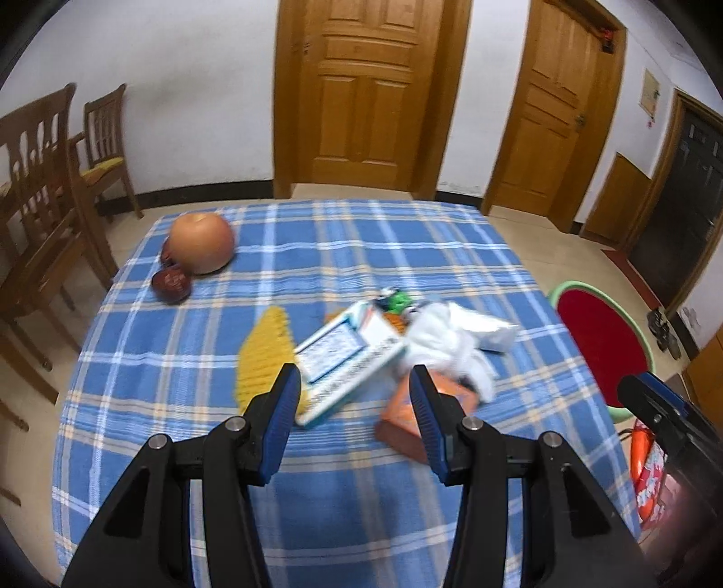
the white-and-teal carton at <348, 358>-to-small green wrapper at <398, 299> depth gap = 0.07 m.
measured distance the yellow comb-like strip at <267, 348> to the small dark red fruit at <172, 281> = 0.14 m.
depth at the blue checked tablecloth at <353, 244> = 0.33 m.
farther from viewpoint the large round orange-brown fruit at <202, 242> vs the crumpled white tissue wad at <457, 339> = The large round orange-brown fruit.
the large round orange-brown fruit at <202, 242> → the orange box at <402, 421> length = 0.24 m.
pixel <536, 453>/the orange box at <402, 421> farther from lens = The orange box at <402, 421>.
